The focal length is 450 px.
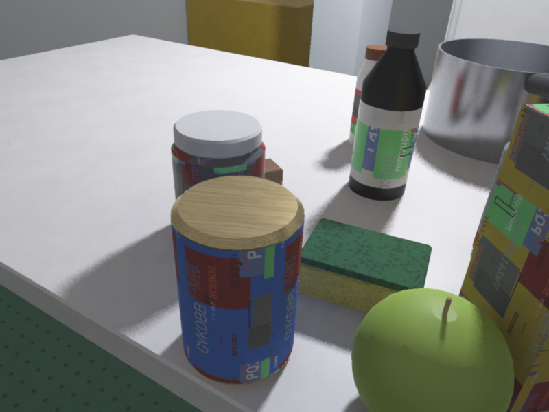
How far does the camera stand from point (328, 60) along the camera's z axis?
5.715ft

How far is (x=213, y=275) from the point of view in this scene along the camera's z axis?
22.9 cm

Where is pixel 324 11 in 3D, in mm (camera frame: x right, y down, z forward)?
(185, -722, 1668)

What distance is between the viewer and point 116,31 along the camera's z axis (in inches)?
95.28

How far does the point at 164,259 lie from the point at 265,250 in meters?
0.180

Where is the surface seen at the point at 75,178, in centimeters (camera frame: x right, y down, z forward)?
(-21.8, -3.0, 49.2)

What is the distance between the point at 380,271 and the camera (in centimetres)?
31.9

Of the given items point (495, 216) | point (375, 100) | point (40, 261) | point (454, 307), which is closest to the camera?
point (454, 307)

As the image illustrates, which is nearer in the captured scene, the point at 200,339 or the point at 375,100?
the point at 200,339

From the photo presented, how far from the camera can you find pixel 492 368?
21.3 cm

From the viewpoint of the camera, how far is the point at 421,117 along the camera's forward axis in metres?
0.701

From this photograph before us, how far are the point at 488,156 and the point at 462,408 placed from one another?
0.431 metres

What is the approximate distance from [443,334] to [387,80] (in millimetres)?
270

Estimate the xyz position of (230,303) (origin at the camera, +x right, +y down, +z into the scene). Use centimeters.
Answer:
(-2.3, 5.1, 23.7)

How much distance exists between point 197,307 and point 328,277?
0.115 metres

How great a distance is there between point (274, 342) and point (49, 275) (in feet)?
0.662

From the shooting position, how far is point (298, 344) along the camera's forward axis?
0.306 meters

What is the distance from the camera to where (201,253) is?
0.225 m

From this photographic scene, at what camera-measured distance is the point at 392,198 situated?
477mm

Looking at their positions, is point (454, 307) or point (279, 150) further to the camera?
point (279, 150)

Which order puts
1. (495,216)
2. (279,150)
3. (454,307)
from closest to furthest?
(454,307) → (495,216) → (279,150)

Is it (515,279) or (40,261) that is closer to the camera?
(515,279)

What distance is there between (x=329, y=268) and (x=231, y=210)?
4.40 inches
